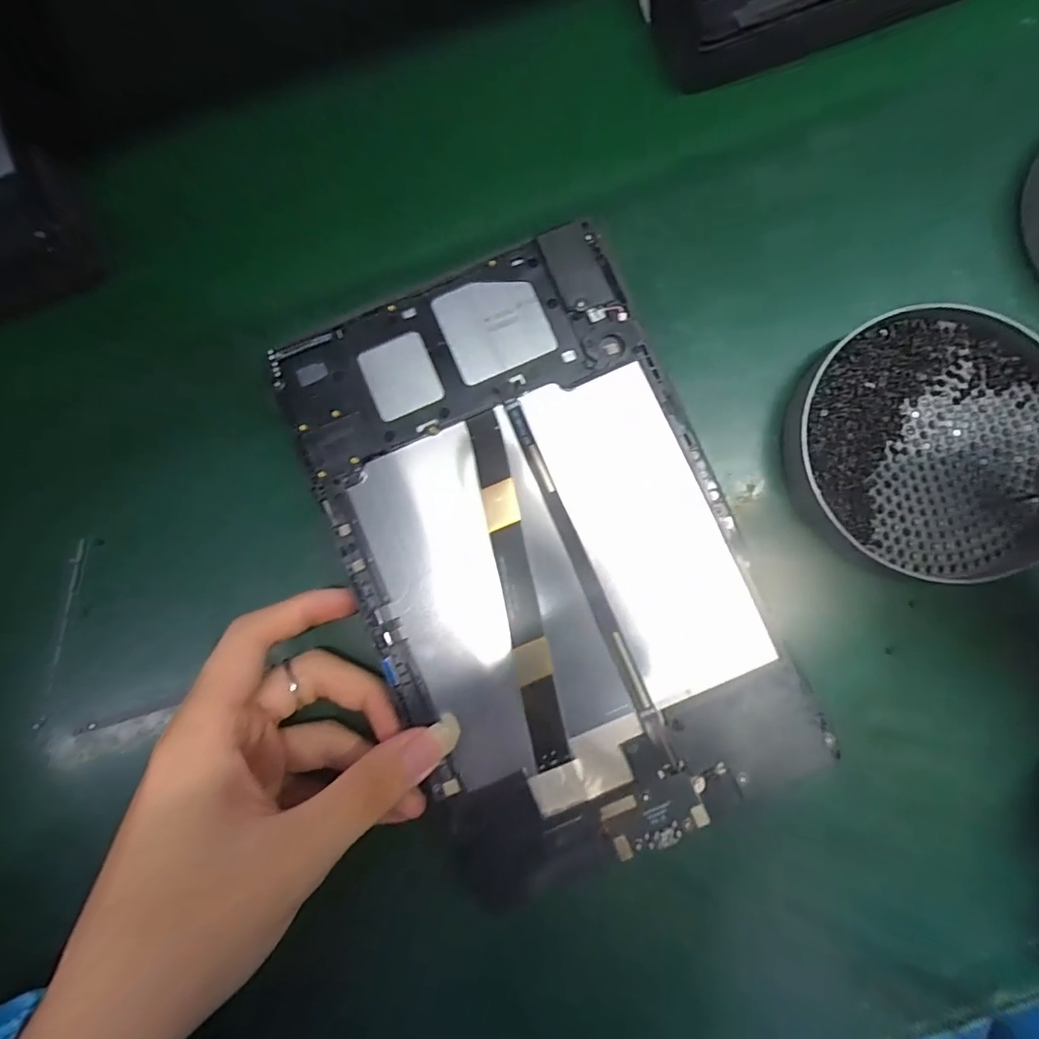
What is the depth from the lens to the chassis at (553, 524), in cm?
21.2
